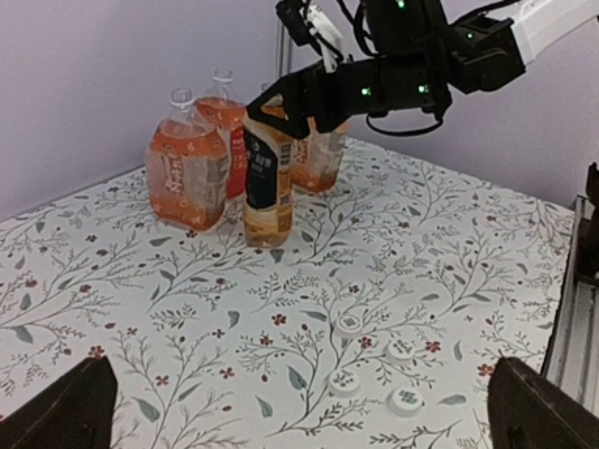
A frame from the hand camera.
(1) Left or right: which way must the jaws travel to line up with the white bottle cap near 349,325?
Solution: right
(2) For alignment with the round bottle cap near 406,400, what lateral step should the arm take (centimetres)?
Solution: 10 centimetres to the right
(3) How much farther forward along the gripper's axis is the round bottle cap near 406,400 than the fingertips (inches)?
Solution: 7 inches
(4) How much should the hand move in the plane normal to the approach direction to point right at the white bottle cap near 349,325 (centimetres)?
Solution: 5 centimetres to the right, then 27 centimetres down
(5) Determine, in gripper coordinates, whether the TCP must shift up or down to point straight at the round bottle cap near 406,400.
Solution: down
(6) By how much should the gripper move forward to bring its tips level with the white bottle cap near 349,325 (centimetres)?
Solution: 28 centimetres
